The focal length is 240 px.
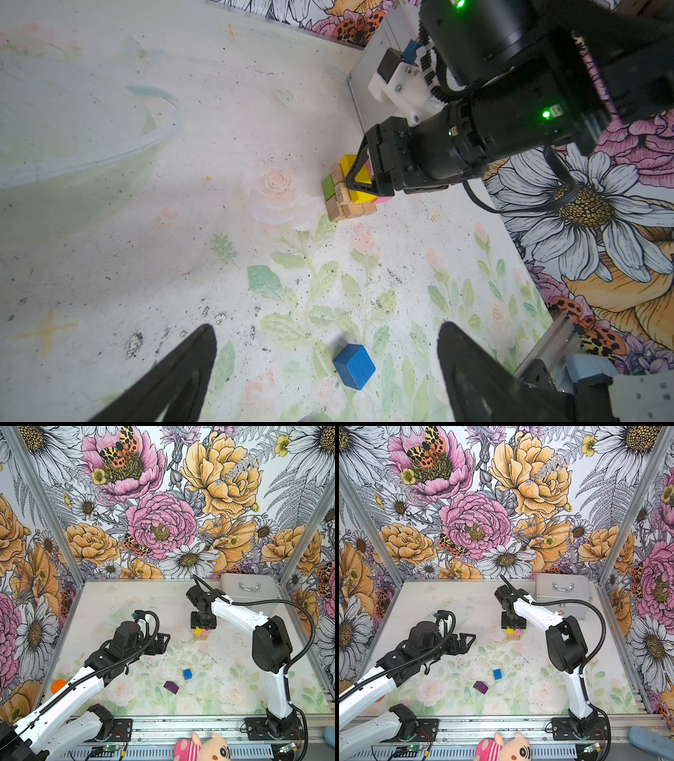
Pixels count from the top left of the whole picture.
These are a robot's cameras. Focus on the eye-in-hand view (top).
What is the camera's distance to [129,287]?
220 mm

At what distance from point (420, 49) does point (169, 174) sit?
29.7 centimetres

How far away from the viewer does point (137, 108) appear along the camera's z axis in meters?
0.28

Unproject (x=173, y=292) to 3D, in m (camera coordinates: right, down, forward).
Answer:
(-0.153, 0.083, 0.234)

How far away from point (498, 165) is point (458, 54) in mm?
645

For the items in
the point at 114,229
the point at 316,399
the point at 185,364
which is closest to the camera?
the point at 185,364

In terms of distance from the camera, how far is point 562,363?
0.49m

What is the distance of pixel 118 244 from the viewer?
22.8 centimetres

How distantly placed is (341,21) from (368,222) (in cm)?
45.6

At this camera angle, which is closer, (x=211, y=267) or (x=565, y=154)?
(x=211, y=267)

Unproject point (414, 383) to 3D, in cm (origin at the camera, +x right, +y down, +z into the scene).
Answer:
(11.7, 22.7, 32.0)

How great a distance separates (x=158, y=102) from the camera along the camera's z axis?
0.30m

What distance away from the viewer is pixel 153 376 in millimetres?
67

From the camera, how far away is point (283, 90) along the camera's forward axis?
0.41 meters

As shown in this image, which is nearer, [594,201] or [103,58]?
[103,58]

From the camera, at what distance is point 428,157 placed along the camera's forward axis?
0.22 metres

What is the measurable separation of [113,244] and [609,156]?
851mm

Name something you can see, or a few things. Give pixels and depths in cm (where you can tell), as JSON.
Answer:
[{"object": "blue block", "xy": [353, 366], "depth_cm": 26.0}, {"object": "green block", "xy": [327, 187], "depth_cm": 35.6}, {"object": "clear bowl", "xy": [92, 145]}]
